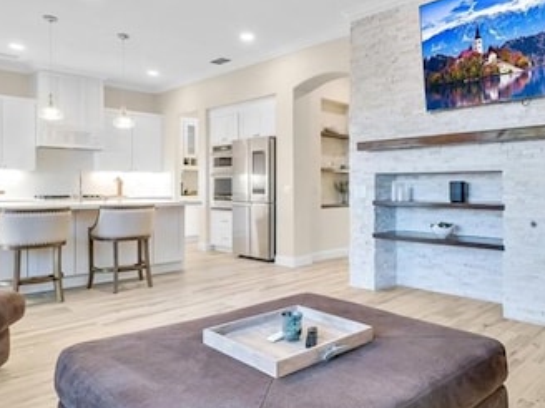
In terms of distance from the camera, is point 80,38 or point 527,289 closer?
point 527,289

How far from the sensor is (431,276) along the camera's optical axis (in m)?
4.37

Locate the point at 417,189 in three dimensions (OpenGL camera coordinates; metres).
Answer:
(1.53, 0.15, -4.43)

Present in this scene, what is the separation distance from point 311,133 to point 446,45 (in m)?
2.84

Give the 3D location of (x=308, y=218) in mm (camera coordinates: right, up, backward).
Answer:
(556, -191, -6343)

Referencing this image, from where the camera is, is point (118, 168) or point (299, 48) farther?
point (118, 168)

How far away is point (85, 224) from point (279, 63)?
3141 mm

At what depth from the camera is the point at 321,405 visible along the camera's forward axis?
1.35 m

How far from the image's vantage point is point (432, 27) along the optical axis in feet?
12.5

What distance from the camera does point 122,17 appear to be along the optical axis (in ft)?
17.2

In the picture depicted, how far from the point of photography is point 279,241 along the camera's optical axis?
641 cm

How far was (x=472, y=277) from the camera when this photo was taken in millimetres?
4002

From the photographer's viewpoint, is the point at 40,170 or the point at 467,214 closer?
the point at 467,214

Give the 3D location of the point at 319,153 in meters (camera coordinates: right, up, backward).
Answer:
(0.74, 0.75, -6.50)

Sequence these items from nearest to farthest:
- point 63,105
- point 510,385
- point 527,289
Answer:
1. point 510,385
2. point 527,289
3. point 63,105

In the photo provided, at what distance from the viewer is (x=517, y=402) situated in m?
2.14

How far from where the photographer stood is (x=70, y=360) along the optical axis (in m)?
1.90

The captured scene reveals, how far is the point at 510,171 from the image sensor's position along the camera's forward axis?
3342mm

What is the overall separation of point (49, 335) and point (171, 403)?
107 inches

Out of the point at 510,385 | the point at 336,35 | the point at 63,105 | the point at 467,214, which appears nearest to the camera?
the point at 510,385

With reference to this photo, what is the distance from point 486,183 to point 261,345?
2903 millimetres

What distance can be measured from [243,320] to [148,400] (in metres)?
0.60

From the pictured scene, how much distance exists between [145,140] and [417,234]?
235 inches
